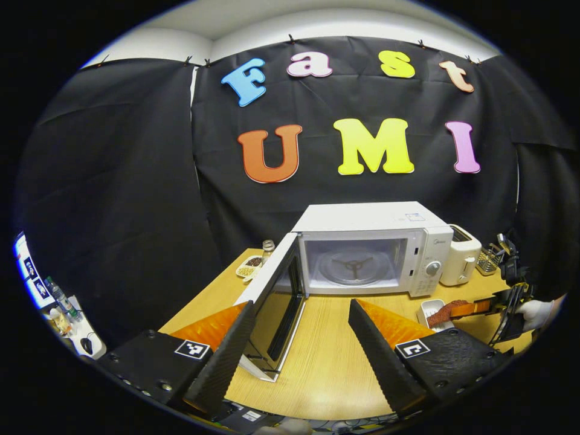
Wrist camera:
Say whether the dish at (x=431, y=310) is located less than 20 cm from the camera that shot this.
no
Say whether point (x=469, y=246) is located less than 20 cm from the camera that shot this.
no
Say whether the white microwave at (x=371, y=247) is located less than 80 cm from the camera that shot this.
yes
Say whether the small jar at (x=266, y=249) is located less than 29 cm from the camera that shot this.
no
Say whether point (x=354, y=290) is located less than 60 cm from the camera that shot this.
yes
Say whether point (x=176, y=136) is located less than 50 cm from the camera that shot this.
no
